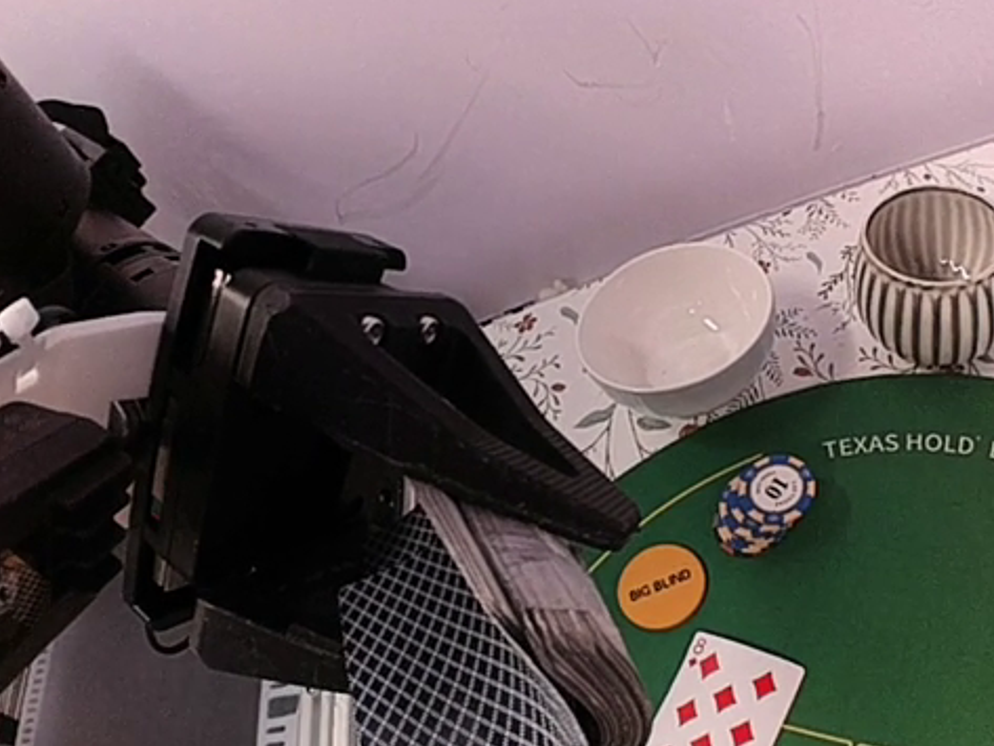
Would you advise leaving a bigger empty area for the orange disc at (663,583) than for the white bowl at (677,324) on a desk?
no
Should a claim that the white bowl at (677,324) takes up more space than the orange disc at (663,583) be corrected?
no
From which side should air be blown at the striped cup at (946,307) to move it away from the photo's middle, right or left?
left
Would pulling the striped cup at (946,307) toward the orange disc at (663,583) mean dragging it to the left in the image?
yes
